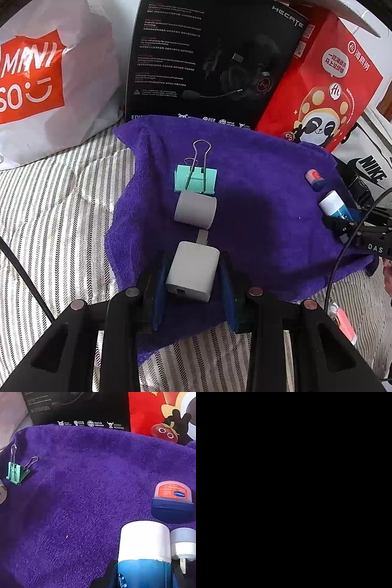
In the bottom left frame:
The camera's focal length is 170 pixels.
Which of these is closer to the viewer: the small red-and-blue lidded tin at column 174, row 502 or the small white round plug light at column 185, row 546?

small white round plug light

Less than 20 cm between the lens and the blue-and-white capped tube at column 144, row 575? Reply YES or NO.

YES

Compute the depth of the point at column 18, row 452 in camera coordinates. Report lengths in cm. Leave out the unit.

25.5

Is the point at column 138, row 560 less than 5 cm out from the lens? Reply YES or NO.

NO

